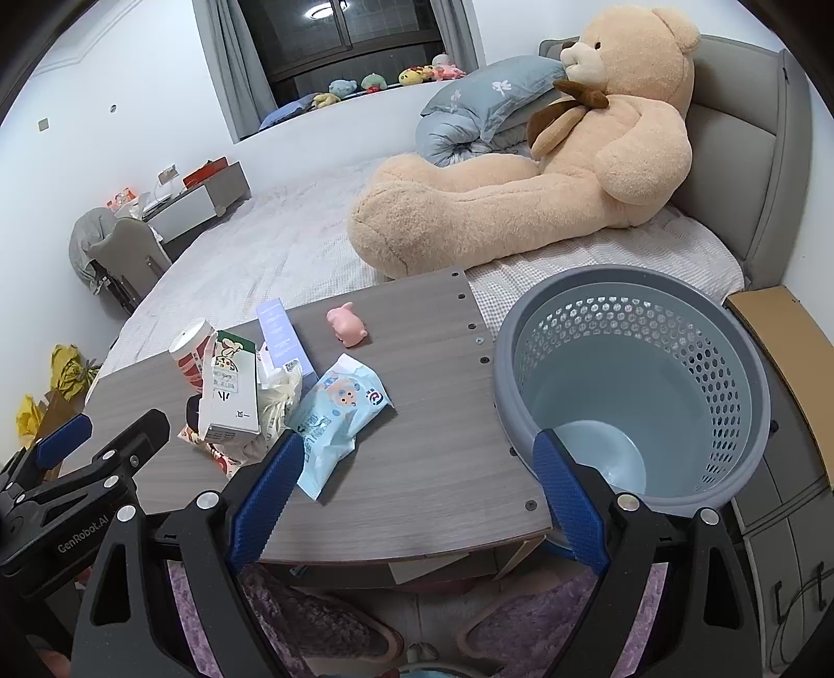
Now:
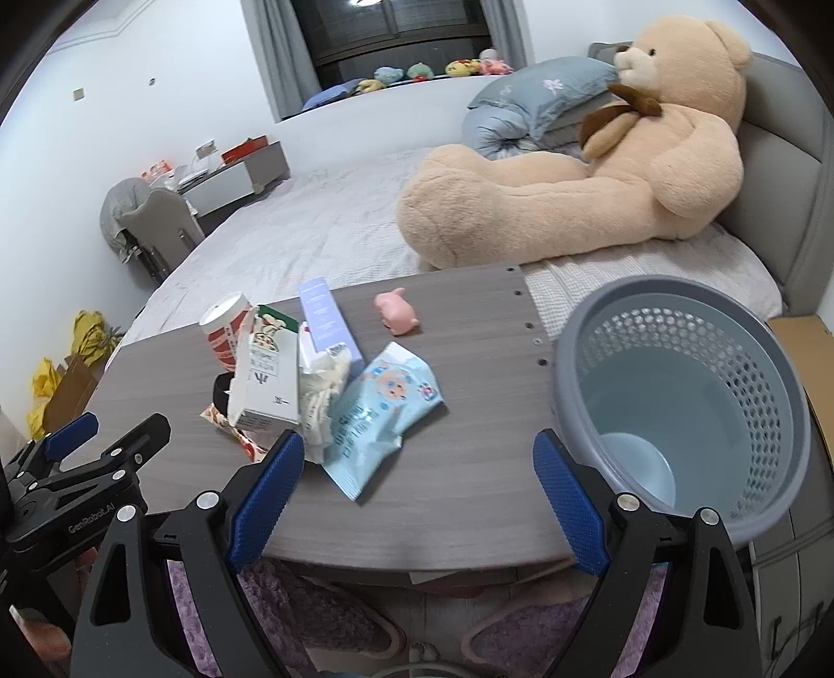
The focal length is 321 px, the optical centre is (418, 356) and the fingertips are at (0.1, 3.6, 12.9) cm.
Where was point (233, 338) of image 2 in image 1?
[200, 362]
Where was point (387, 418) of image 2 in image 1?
[339, 423]
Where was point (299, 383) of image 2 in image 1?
[258, 398]
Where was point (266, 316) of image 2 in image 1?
[224, 341]
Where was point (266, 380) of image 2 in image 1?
[228, 397]
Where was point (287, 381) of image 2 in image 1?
[247, 397]
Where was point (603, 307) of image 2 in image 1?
[546, 301]
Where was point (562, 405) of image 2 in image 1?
[501, 398]
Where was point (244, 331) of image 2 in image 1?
[208, 355]
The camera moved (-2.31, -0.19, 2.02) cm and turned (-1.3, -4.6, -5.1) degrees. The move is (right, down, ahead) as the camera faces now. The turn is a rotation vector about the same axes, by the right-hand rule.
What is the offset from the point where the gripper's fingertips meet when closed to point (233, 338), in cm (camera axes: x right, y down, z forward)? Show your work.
In image 1: (200, 362)
Lens distortion: too large to triangulate
Depth ≈ 25.7 cm
Right of the camera ≈ -16.9 cm
Down from the camera ≈ -1.6 cm
Offset = (right, down, depth) - fingertips = (-16.9, -1.6, 25.7) - (0.1, 3.6, 12.9) = (-17.0, -5.2, 12.8) cm
Between the fingers? no
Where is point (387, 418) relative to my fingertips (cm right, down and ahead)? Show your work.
In image 1: (339, 423)
Lens distortion: too large to triangulate
Depth ≈ 21.6 cm
Right of the camera = (x - centre x) × depth / focal length = (387 - 418) × 21.6 / 321 = -2.1 cm
Down from the camera = (y - centre y) × depth / focal length = (418 - 356) × 21.6 / 321 = 4.2 cm
Offset = (right, down, depth) - fingertips = (-2.1, 4.2, 21.6) - (0.1, 3.6, 12.9) = (-2.2, 0.6, 8.7) cm
Between the fingers? no
